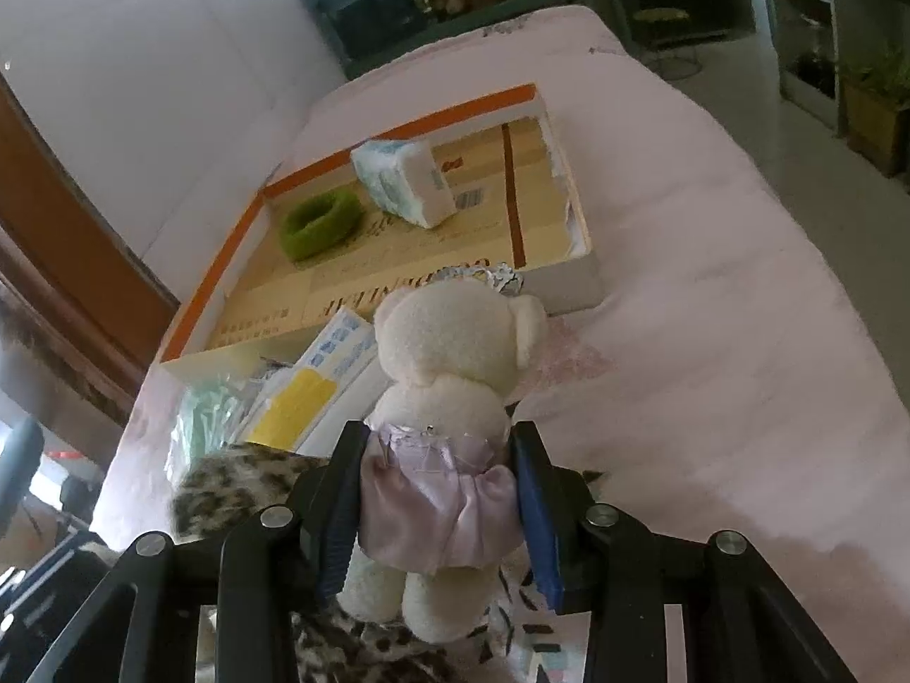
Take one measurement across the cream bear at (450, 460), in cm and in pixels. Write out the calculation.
Physical size ~ 3.5 cm
Endpoints: (367, 449), (508, 468)
Size in pixels = sqrt((508 - 367)**2 + (468 - 449)**2) = 142 px
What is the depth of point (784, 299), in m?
0.15
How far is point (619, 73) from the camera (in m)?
0.37
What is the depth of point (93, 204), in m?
0.32
